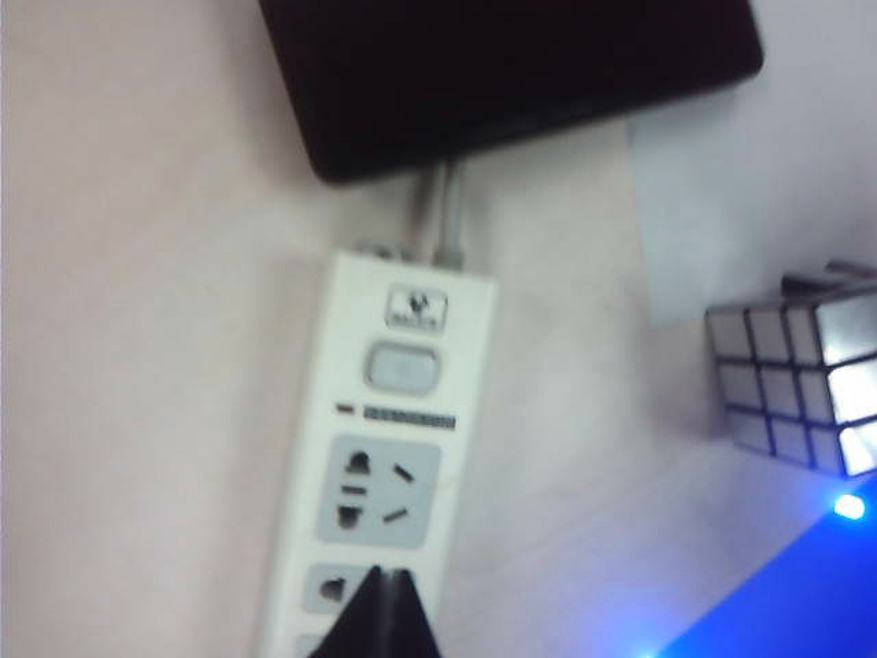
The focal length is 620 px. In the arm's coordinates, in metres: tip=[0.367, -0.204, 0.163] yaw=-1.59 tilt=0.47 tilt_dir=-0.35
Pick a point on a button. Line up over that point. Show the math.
Button: pixel (400, 369)
Spot straight below the gripper: (367, 429)
Gap right in the image ≈ 0.010 m
Gap up in the image ≈ 0.018 m
Image right, in the arm's axes = (cos(yaw), sin(yaw)) = (cos(-1.59), sin(-1.59)) = (-0.019, -1.000)
Image up, in the arm's axes = (-sin(yaw), cos(yaw)) = (1.000, -0.019)
Move = gap right × image right + gap up × image up = 0.010 × (-0.019, -1.000) + 0.018 × (1.000, -0.019) = (0.018, -0.010) m
New position = tip + move = (0.367, -0.204) + (0.018, -0.010) = (0.385, -0.214) m
Distance to move = √(0.018² + (-0.010)²) = 0.021 m
Lined up already (within 0.02 m)? 0.021 ≥ 0.02, so no
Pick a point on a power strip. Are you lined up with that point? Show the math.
Power strip: pixel (403, 336)
Spot straight below the gripper: (367, 429)
Gap right in the image ≈ 0.010 m
Gap up in the image ≈ 0.029 m
Image right, in the arm's axes = (cos(yaw), sin(yaw)) = (cos(-1.59), sin(-1.59)) = (-0.019, -1.000)
Image up, in the arm's axes = (-sin(yaw), cos(yaw)) = (1.000, -0.019)
Move = gap right × image right + gap up × image up = 0.010 × (-0.019, -1.000) + 0.029 × (1.000, -0.019) = (0.029, -0.011) m
New position = tip + move = (0.367, -0.204) + (0.029, -0.011) = (0.396, -0.215) m
Distance to move = √(0.029² + (-0.011)²) = 0.031 m
Lined up (within 0.02 m)? 0.031 ≥ 0.02, so no
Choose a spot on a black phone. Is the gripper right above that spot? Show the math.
Black phone: pixel (400, 82)
Spot straight below the gripper: (367, 429)
Gap right in the image ≈ 0.009 m
Gap up in the image ≈ 0.108 m
Image right, in the arm's axes = (cos(yaw), sin(yaw)) = (cos(-1.59), sin(-1.59)) = (-0.019, -1.000)
Image up, in the arm's axes = (-sin(yaw), cos(yaw)) = (1.000, -0.019)
Move = gap right × image right + gap up × image up = 0.009 × (-0.019, -1.000) + 0.108 × (1.000, -0.019) = (0.108, -0.011) m
New position = tip + move = (0.367, -0.204) + (0.108, -0.011) = (0.475, -0.215) m
Distance to move = √(0.108² + (-0.011)²) = 0.109 m
Lined up (within 0.02 m)? 0.109 ≥ 0.02, so no
